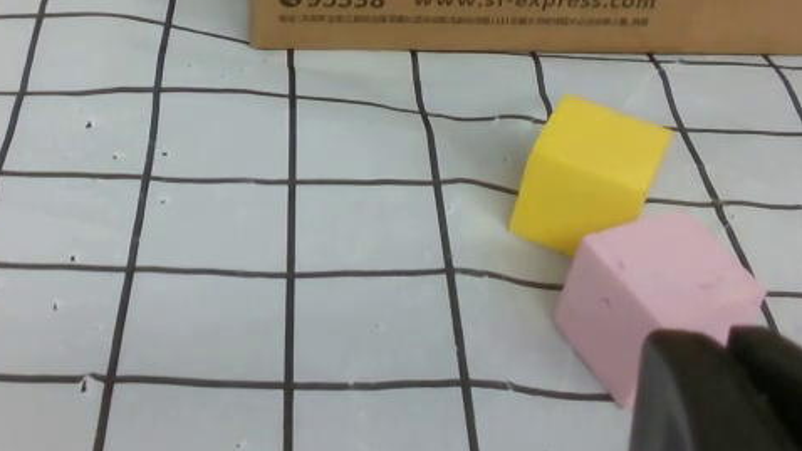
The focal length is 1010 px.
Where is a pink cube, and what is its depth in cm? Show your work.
Position in the image: (655, 304)
Endpoints: (572, 345), (721, 246)
Apparent span = sqrt((721 - 572)**2 + (345 - 246)**2) = 179 px
Physical span ~ 4.9 cm
Distance = focal length * physical span / apparent span = 1010 * 4.9 / 179 = 27.6 cm
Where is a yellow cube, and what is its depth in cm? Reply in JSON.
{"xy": [588, 171], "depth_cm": 30.0}
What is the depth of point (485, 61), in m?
0.395
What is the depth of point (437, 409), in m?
0.273
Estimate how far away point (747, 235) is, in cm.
33.4
